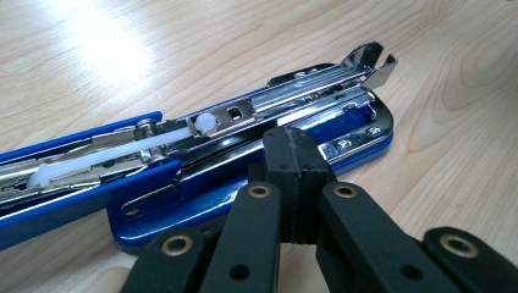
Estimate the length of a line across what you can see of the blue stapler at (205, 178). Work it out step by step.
Physical span ~ 4.0 cm
Endpoints: (186, 116), (217, 217)
Apparent span = sqrt((217 - 186)**2 + (217 - 116)**2) = 106 px
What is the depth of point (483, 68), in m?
0.18
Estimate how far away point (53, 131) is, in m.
0.13
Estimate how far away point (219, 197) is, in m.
0.10
